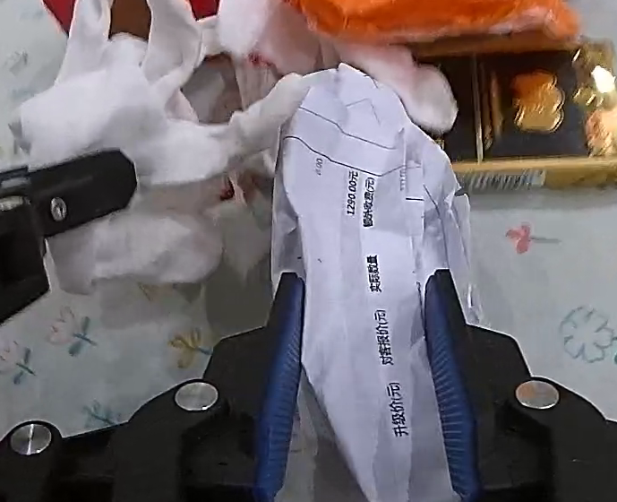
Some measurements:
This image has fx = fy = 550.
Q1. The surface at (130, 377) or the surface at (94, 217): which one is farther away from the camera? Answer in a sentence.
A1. The surface at (130, 377) is the more distant one.

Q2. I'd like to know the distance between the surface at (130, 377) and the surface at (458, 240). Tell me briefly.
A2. Roughly 11.6 centimeters.

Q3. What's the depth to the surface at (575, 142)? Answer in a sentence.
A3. The camera is 16.1 centimeters from the surface at (575, 142).

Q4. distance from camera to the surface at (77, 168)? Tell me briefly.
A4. Roughly 13.4 centimeters.

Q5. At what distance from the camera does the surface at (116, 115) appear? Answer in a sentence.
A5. The surface at (116, 115) sits about 14.6 centimeters away.

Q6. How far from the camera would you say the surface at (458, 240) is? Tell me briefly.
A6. Looks like 14.6 centimeters.

